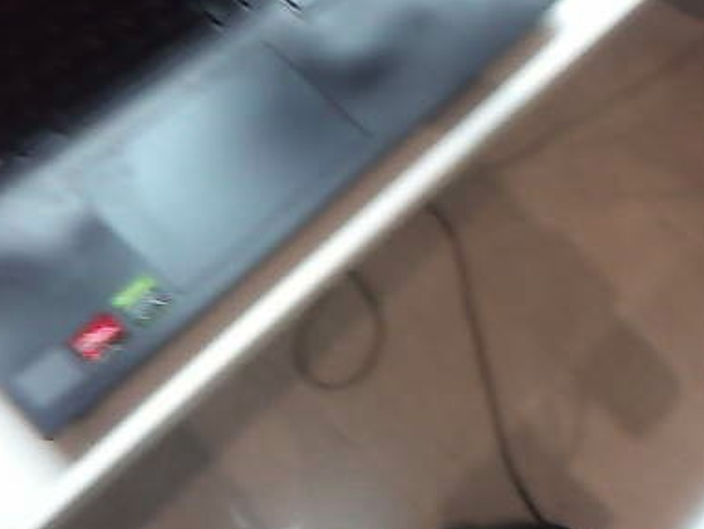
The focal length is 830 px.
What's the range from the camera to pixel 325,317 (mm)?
1168 millimeters.
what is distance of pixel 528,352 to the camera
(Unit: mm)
1188 millimeters.
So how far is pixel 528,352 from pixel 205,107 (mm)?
871 millimeters.
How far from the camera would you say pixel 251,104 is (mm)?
408 millimeters.
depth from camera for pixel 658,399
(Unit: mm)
1187 millimeters.
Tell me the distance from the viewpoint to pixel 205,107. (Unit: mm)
404 millimeters.
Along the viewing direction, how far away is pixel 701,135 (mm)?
1379 millimeters.
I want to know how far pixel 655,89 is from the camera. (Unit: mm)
1404 millimeters.
